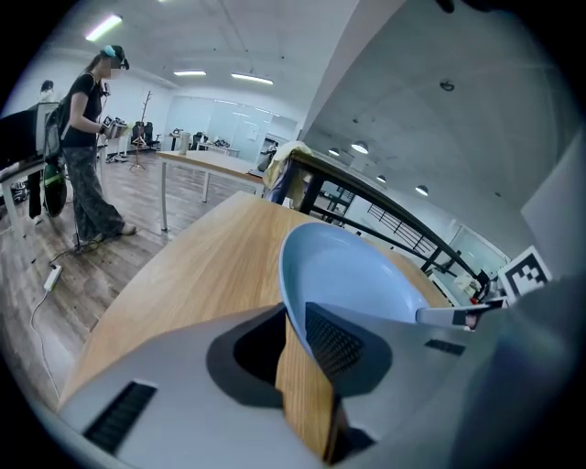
closer to viewer point (288,241) vs point (223,233) - point (288,241)
measured depth of point (257,242) - 32 cm
camera-to-point (365,246) distance - 22 cm
point (257,242)–point (337,278) distance - 21 cm
estimated depth of point (386,265) - 21 cm
front-most of point (327,300), point (337,278) - point (327,300)
